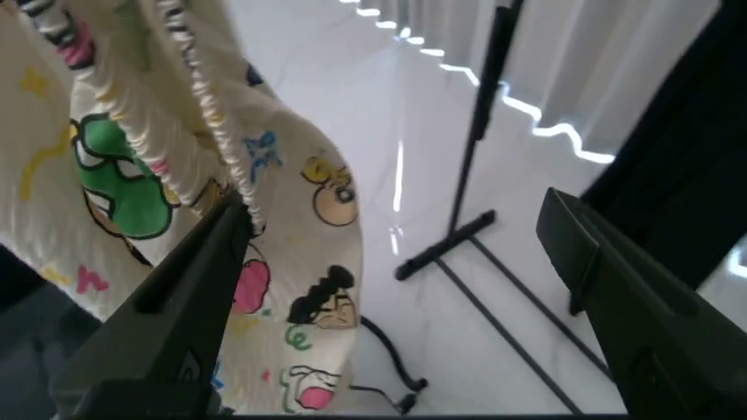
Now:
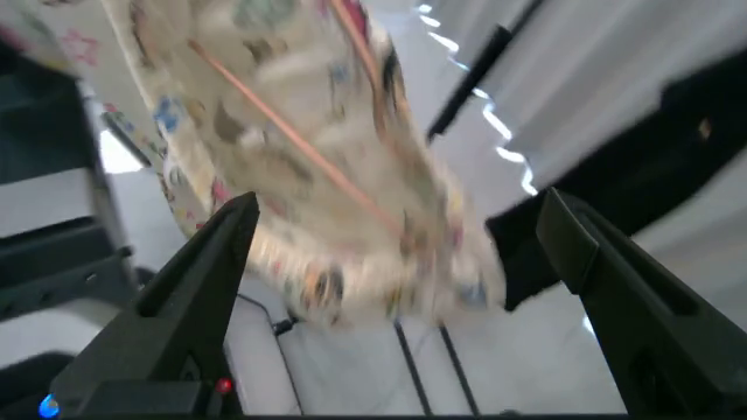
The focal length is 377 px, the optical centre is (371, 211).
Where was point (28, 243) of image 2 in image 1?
out of view
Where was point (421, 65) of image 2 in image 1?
[424, 84]
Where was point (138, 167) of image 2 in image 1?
hidden
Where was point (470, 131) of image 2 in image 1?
[499, 124]
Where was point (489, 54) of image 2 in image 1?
[496, 41]
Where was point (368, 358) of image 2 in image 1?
[498, 401]
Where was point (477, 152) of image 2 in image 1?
[517, 142]
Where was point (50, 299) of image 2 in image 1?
out of view
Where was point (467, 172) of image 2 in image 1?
[514, 165]
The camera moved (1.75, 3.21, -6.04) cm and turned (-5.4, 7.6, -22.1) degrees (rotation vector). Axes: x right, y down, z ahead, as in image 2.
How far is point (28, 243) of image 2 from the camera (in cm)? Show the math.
In image 1: out of view, so can't triangulate
Depth by eye ~ 30.4 cm
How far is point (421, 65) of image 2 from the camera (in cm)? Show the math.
In image 1: (424, 84)
Lens distortion: small
Without the rotation = (424, 84) rotated by (5.4, -7.6, 22.1) degrees = (427, 67)
Parallax in x = 427 - 421 = 6 px, too small to triangulate
Depth by eye ~ 173.3 cm
